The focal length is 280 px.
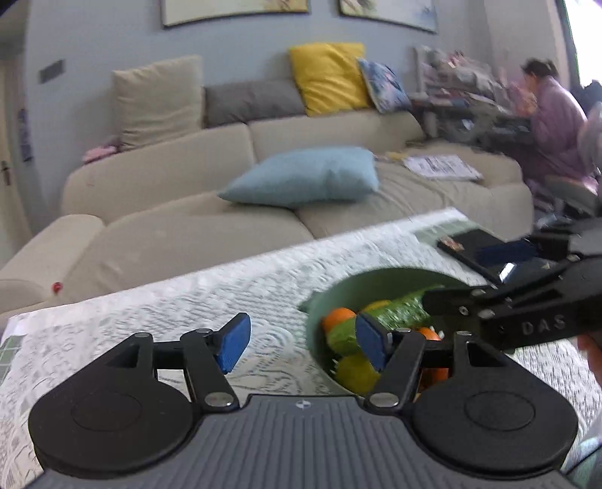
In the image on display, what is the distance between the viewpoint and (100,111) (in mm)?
1014

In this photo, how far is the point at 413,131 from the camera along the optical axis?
1.42 metres

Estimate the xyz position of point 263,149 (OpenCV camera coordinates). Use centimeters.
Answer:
(-17.8, -46.2, 121.1)

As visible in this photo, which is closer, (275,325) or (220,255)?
(275,325)

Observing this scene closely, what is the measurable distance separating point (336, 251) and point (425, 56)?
1.69m

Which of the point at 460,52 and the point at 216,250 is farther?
the point at 460,52

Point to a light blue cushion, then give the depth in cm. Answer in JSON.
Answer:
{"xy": [304, 176], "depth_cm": 74.9}

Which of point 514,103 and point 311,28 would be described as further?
point 514,103

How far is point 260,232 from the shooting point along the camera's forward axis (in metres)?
0.68

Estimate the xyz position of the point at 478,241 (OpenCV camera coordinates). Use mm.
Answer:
(360, -20, 496)

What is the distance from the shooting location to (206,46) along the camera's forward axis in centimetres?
107.3

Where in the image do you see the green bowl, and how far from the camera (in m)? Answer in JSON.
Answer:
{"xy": [338, 293], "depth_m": 0.313}

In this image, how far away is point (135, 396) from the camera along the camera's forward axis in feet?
0.17

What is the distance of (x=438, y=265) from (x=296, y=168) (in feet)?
1.58

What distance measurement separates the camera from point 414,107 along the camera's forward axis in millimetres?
1434

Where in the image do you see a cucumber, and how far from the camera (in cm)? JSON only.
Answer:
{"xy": [398, 314], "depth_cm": 24.1}

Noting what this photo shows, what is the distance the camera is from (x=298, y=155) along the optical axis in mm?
840

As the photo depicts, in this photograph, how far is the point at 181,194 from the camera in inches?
43.99

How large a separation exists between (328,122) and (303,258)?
0.98 meters

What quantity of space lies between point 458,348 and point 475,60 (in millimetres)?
2482

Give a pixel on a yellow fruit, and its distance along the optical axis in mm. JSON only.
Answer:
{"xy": [356, 372], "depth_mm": 237}
